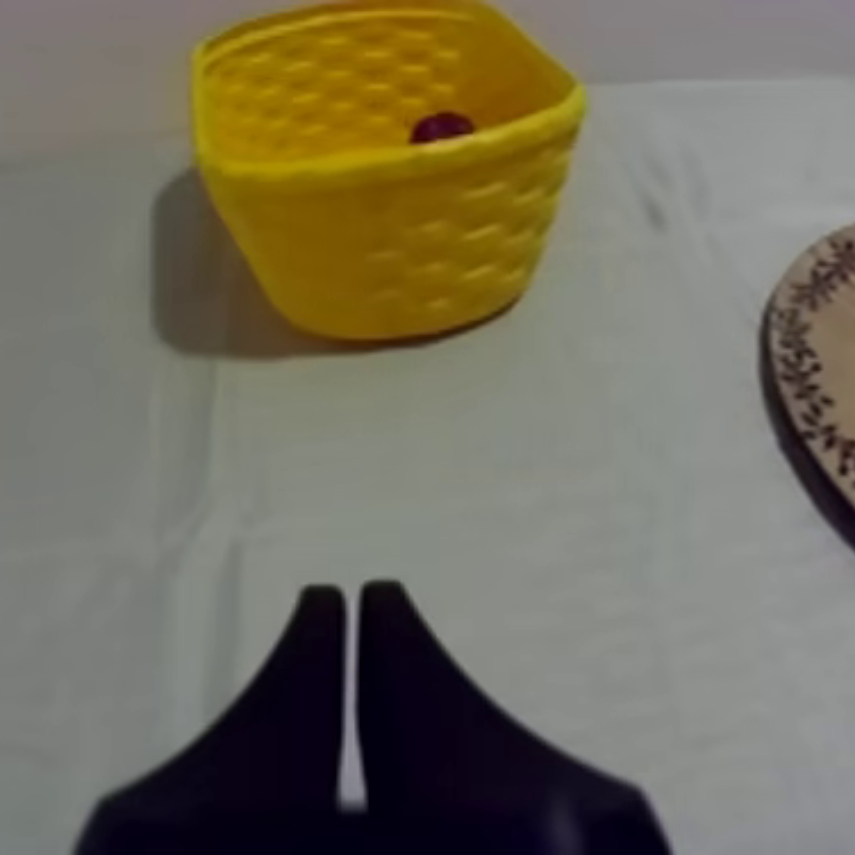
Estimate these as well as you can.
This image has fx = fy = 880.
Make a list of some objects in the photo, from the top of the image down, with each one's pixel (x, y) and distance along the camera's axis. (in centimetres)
red toy cherry: [437, 126], 47.9 cm
yellow basket: [383, 167], 35.9 cm

